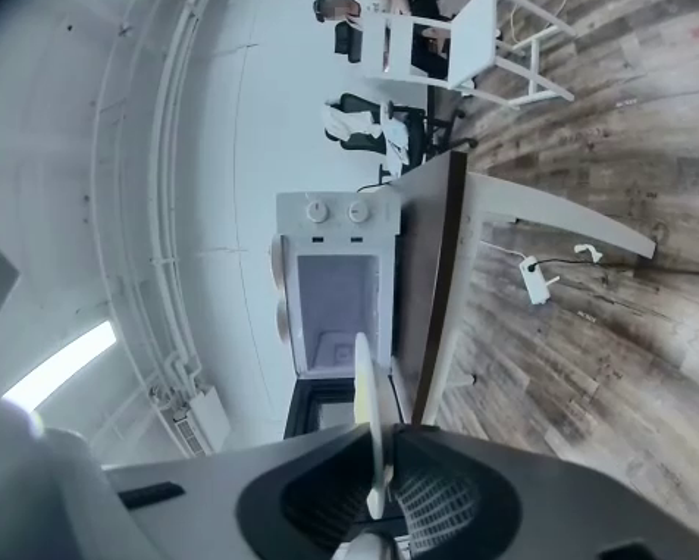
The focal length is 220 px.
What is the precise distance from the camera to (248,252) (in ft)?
8.025

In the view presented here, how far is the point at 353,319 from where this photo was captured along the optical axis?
0.756 metres

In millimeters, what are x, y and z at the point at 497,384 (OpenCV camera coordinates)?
(866, 605, 1039)

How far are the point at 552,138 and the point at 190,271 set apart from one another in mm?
3368

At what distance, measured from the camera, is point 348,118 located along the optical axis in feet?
5.549

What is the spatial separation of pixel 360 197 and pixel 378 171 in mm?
2055

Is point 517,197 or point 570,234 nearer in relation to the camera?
point 517,197

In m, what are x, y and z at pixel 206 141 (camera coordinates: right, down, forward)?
(-1.632, -1.576, 2.176)

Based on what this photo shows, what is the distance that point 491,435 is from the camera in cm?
100.6

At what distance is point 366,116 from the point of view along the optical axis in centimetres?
166.9

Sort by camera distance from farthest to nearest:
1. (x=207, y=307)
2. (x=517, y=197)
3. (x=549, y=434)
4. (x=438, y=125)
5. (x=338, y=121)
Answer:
(x=207, y=307) > (x=338, y=121) > (x=438, y=125) > (x=549, y=434) > (x=517, y=197)

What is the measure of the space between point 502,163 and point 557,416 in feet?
4.385

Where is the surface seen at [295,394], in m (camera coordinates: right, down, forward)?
(-0.125, 0.249, 0.450)

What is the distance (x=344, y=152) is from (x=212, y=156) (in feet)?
4.813

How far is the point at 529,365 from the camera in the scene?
2.669 feet

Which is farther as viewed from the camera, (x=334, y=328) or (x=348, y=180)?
(x=348, y=180)

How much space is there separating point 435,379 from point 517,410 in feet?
3.276

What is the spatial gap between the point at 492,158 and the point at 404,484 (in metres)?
1.589

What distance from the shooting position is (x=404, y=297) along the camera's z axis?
0.447 metres

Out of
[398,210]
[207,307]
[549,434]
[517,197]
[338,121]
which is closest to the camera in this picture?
[517,197]

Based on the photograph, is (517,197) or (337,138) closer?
(517,197)

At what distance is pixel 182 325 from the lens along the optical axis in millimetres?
2204

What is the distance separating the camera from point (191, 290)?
2529 millimetres
